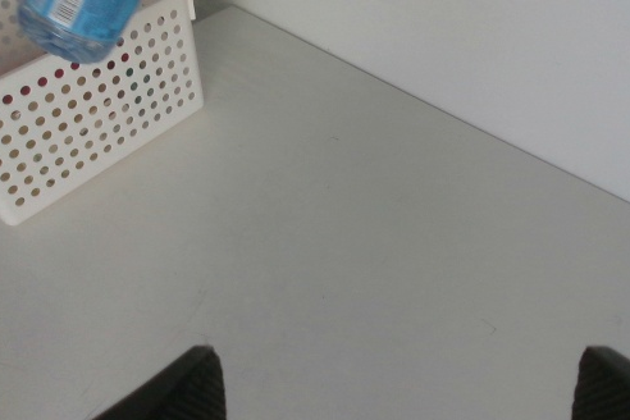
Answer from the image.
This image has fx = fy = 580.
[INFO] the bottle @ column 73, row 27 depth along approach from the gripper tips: 12 inches
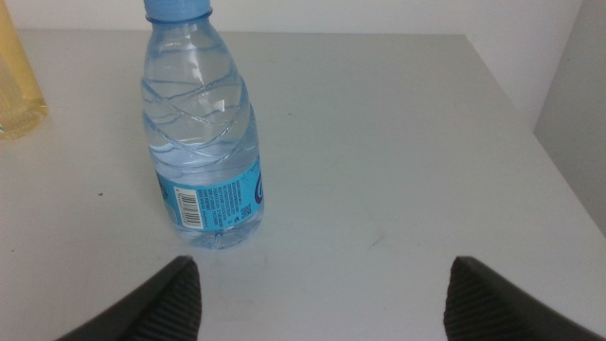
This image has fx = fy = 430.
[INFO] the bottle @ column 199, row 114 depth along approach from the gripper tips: 5 inches
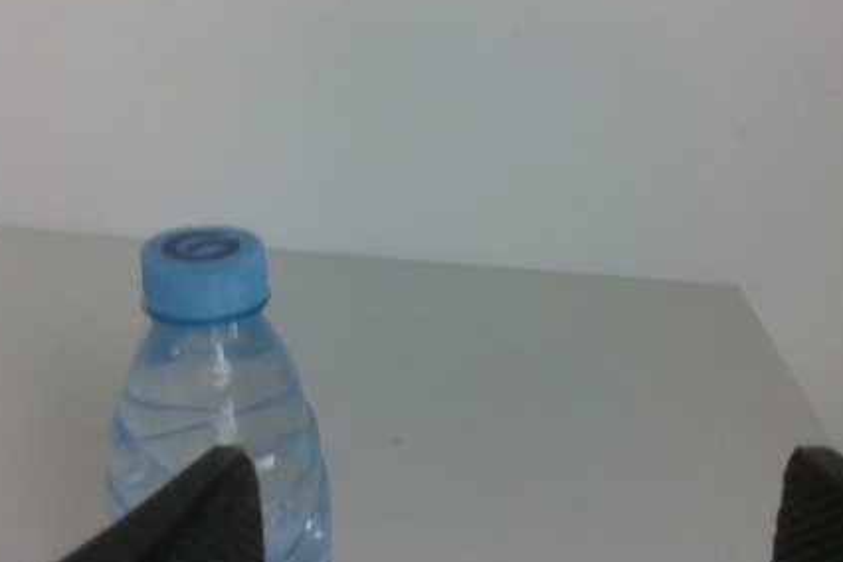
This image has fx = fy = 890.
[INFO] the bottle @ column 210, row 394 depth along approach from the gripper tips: 4 inches
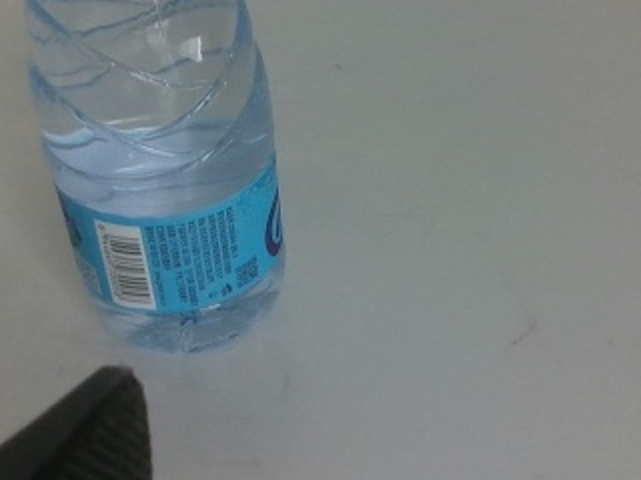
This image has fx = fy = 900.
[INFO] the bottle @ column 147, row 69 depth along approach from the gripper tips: 5 inches
